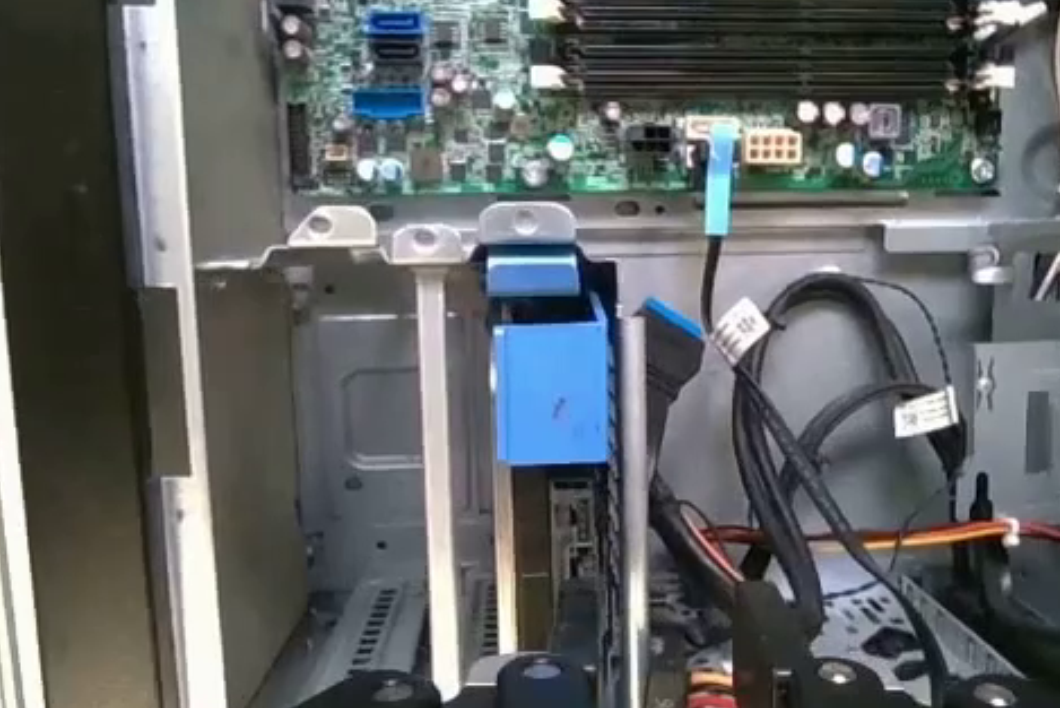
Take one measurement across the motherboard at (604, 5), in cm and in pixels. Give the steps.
True span ≈ 22.8 cm
Opposite edges: (272, 5), (968, 5)
Span in pixels = 968 − 272 = 696 px
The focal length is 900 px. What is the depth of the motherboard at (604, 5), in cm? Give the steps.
Distance = focal length × true span ÷ span in pixels = 900 × 22.8 ÷ 696 = 29.5 cm
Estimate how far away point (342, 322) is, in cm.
30.9
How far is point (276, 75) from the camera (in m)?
0.287
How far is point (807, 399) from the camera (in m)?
0.331
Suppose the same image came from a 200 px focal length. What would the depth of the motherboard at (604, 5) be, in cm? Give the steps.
Distance = focal length × true span ÷ span in pixels = 200 × 22.8 ÷ 696 = 6.6 cm
